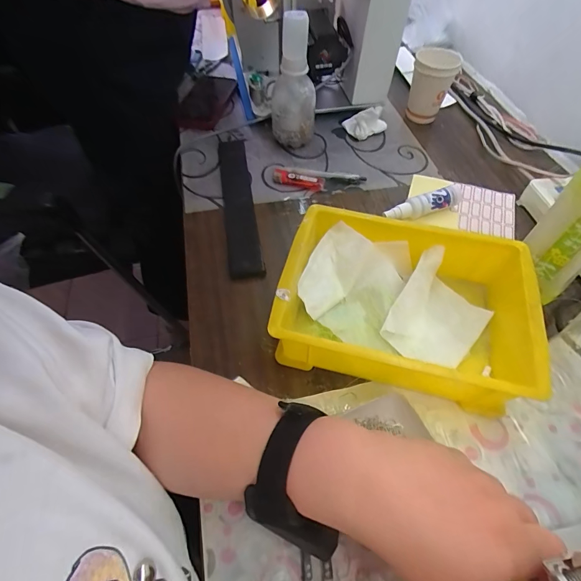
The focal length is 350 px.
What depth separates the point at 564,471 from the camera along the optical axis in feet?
1.040

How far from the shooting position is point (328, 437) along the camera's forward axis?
0.727ft

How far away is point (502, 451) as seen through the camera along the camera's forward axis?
0.326m

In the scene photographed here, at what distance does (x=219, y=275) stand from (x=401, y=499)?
307 mm

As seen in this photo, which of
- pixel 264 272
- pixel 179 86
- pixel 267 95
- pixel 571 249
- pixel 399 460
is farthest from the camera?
pixel 179 86

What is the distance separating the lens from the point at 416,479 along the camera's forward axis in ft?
0.664

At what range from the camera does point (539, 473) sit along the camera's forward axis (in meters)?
0.316

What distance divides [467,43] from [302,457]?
34.80 inches

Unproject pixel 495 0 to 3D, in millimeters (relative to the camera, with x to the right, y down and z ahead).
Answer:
(389, -550, 669)

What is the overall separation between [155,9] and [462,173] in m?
0.522

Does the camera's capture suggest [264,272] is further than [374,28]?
No

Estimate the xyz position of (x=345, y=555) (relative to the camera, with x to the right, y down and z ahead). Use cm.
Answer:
(4.4, 21.2, 28.3)

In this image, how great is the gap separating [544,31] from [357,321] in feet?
1.957

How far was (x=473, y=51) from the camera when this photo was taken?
2.365 feet

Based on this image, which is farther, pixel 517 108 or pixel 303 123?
pixel 517 108

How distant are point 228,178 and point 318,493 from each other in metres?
0.453

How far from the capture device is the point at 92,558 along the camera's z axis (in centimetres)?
17.2

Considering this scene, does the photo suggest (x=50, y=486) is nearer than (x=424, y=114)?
Yes

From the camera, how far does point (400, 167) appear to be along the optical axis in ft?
1.845

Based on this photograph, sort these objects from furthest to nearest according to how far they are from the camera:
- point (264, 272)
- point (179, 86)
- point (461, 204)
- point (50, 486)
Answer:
point (179, 86) > point (461, 204) > point (264, 272) > point (50, 486)

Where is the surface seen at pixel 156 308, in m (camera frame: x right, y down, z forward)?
(-0.326, 0.043, 0.857)

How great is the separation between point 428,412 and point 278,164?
0.412 meters

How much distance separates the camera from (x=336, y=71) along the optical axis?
603mm
